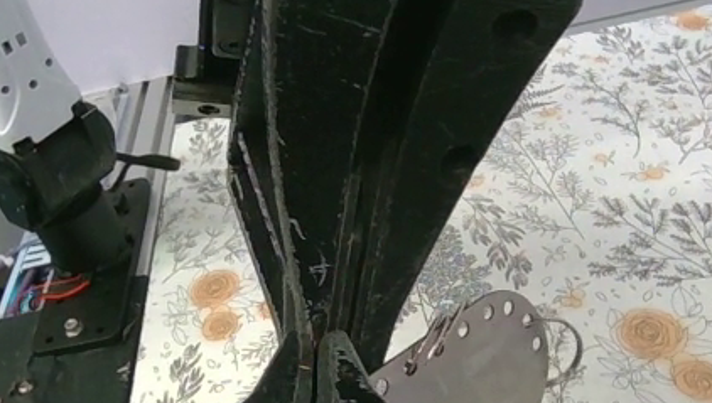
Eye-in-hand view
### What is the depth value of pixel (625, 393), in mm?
about 417 millimetres

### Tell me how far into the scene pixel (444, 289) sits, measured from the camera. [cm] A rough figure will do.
about 51 centimetres

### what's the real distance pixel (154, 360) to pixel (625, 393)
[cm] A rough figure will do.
about 31 centimetres

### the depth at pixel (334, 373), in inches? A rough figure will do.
about 5 inches

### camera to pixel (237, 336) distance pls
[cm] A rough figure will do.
about 51 centimetres

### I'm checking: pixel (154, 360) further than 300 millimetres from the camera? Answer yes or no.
yes

